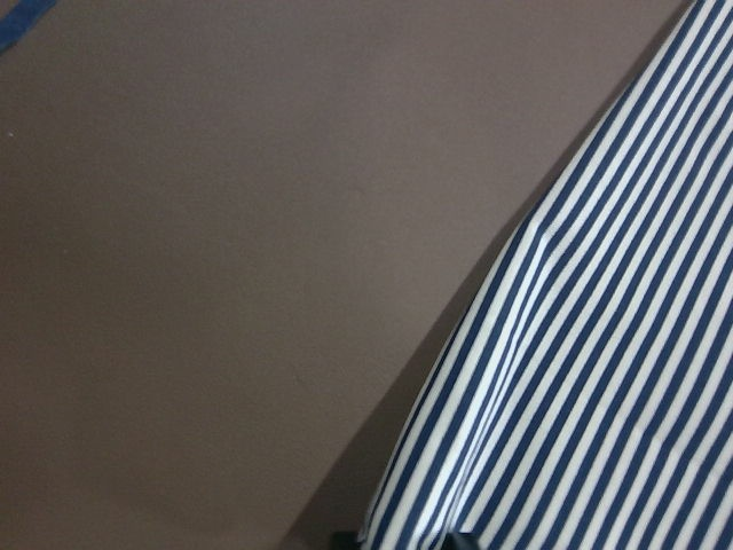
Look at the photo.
camera distance: the spot at pixel [39, 502] less than the spot at pixel [71, 42]?
Yes.
Measured from the camera, is the spot at pixel [504, 165] farther than the spot at pixel [115, 484]?
Yes.
Tell me how far into the scene the spot at pixel [230, 471] sits, measured from the camera. Roughly is fine.
16 cm.
How far from the camera would you say the spot at pixel [261, 426] is? Roughly is fine.
17 cm.
Is the spot at pixel [273, 392] more distant from the camera than 8 cm?
Yes.
Now find how far the spot at pixel [273, 392] is from the spot at pixel [504, 165]. Roughly is fine.
11 cm.
Compute the norm of the vector from the spot at pixel [39, 502] to the spot at pixel [230, 471]. Roughly is fine.
6 cm.
how far away is the spot at pixel [115, 484] from the spot at pixel [261, 426]
Roughly is fine.
5 cm.
